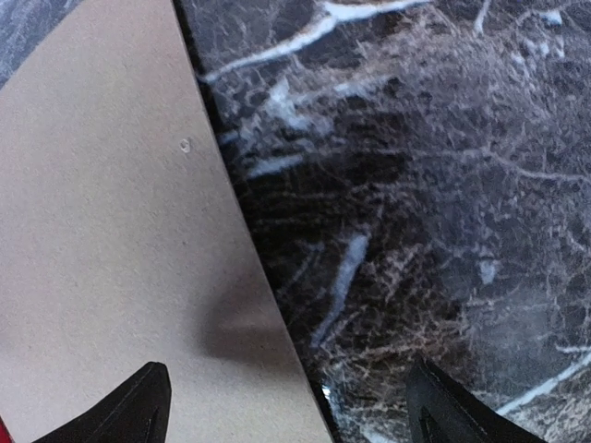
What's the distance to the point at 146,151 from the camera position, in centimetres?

around 11.2 centimetres

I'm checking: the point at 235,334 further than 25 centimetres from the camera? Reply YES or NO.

NO

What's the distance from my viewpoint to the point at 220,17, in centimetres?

around 10.6 centimetres

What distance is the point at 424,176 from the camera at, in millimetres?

around 93 millimetres

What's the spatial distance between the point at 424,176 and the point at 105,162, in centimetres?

around 12.3 centimetres

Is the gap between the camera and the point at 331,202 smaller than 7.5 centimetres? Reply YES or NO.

NO

